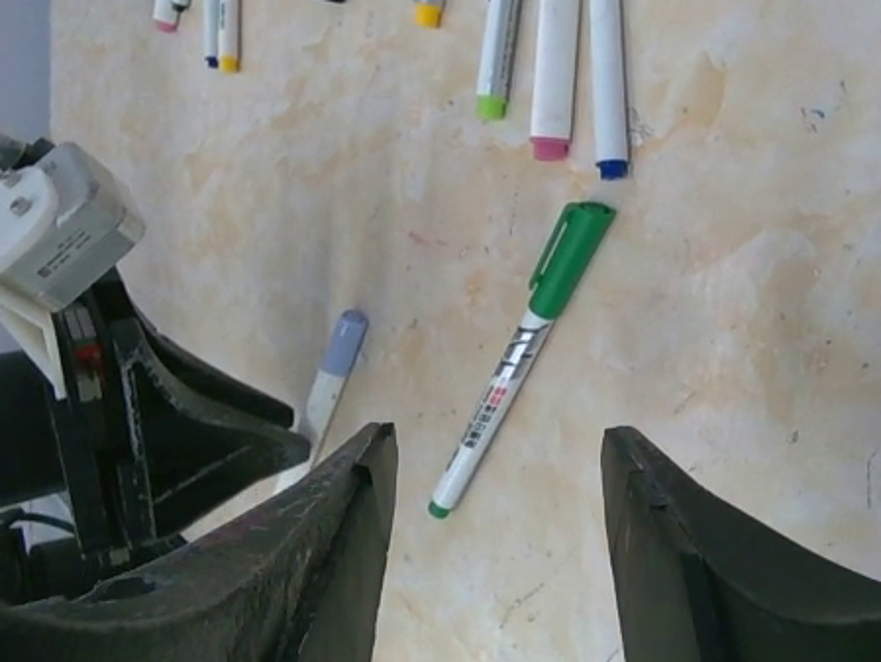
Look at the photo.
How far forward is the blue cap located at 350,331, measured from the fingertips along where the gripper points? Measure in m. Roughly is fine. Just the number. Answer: 0.14
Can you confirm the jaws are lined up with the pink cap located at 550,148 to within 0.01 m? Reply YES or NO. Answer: NO.
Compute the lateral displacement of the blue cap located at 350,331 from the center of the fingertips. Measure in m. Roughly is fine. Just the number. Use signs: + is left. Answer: 0.07
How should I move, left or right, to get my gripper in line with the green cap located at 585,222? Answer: right
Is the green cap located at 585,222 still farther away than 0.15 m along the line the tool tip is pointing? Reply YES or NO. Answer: NO.
